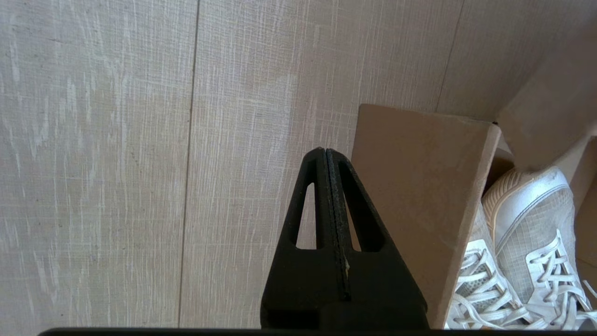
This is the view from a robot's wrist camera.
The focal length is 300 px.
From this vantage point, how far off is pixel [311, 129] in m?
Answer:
roughly 0.250 m
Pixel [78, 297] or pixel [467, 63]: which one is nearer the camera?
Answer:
pixel [78, 297]
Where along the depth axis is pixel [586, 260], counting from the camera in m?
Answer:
roughly 0.327 m
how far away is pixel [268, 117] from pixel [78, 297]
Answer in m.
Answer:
roughly 0.197 m
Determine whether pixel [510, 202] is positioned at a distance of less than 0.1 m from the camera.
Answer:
no
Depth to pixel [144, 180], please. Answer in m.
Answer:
roughly 0.221 m
